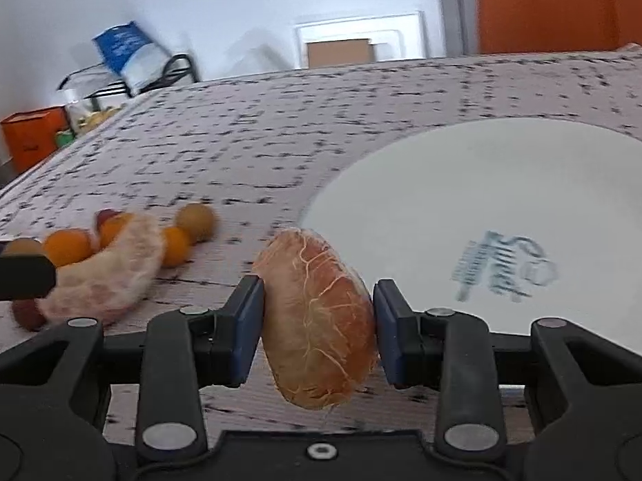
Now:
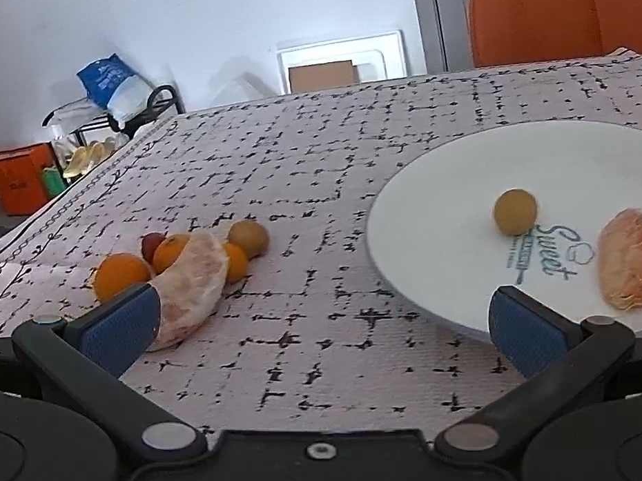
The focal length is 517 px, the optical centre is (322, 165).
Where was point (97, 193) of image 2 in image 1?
[74, 163]
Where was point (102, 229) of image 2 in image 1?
[68, 201]
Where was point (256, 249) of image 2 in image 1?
[201, 234]
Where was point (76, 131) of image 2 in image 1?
[92, 96]
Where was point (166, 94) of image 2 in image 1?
[182, 63]
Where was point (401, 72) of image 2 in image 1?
[416, 54]
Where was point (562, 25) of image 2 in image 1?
[577, 15]
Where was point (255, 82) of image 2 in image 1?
[271, 55]
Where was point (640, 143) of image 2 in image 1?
[626, 151]
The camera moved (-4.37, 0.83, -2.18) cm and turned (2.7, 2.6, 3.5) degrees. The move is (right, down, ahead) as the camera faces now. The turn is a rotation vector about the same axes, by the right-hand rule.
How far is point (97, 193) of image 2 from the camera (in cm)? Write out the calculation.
In image 1: (74, 163)
Lens distortion: too large to triangulate
Depth ≈ 50.3 cm
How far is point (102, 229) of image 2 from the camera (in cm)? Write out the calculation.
In image 1: (68, 201)
Lens distortion: too large to triangulate
Depth ≈ 41.1 cm
